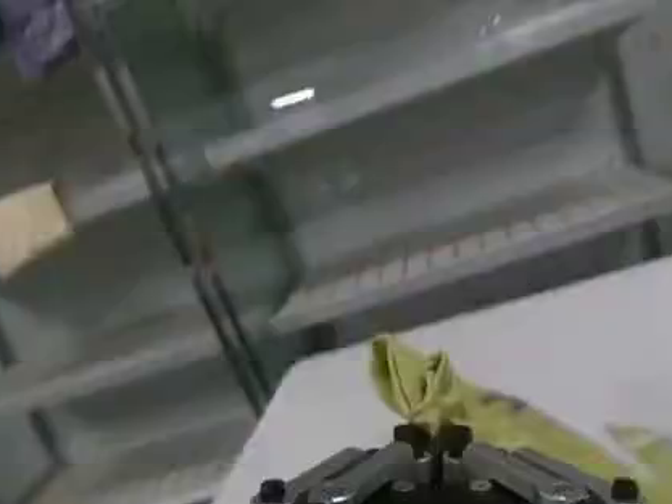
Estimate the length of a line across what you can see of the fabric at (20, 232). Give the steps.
Actual span ≈ 13.7 cm
Edges: (3, 198), (34, 259)
Apparent span = √((34 − 3)² + (259 − 198)²) = 68 px
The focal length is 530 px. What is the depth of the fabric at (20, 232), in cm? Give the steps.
Depth = focal length × actual span ÷ apparent span = 530 × 13.7 ÷ 68 = 106.8 cm
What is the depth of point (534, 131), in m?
1.344
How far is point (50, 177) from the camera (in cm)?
143.0
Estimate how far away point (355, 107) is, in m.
1.006
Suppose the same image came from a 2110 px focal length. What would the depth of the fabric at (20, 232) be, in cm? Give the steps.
Depth = focal length × actual span ÷ apparent span = 2110 × 13.7 ÷ 68 = 425.1 cm
